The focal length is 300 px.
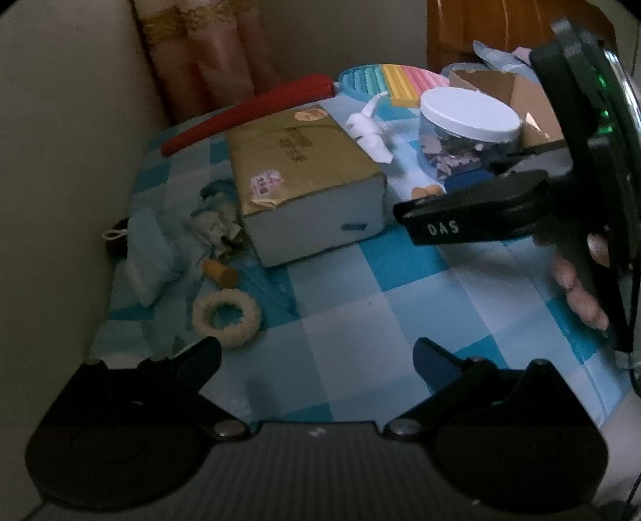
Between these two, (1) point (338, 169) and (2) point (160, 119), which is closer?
(1) point (338, 169)

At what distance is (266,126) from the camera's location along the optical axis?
0.748 ft

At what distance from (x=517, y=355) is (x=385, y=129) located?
28.3 centimetres

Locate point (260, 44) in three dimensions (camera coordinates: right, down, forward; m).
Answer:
(-0.120, -0.466, 0.485)

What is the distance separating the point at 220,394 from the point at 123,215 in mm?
246

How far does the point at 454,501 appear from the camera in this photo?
3.4cm

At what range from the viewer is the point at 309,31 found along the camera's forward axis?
830 mm

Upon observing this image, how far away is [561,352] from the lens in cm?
14.4

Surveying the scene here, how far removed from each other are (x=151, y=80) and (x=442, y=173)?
0.552m

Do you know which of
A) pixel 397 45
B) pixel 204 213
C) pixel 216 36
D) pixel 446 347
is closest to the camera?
pixel 446 347

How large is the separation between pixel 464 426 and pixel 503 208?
0.295 feet

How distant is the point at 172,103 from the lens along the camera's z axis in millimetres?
491

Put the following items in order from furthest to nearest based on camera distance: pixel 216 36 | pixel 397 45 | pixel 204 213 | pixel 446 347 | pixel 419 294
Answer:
1. pixel 397 45
2. pixel 216 36
3. pixel 204 213
4. pixel 419 294
5. pixel 446 347

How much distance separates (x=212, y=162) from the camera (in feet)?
1.050

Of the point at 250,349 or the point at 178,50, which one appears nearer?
the point at 250,349

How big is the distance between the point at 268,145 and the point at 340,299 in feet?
0.407

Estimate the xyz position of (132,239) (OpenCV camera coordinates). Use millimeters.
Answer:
(-154, -24, 213)

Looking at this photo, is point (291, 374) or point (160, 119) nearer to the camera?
point (291, 374)

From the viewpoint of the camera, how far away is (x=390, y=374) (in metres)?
0.159

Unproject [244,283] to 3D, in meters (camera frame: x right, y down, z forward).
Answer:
(-0.052, 0.011, 0.209)

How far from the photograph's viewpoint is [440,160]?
236mm

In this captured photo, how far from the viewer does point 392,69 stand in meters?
0.442

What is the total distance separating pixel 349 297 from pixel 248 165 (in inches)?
4.46
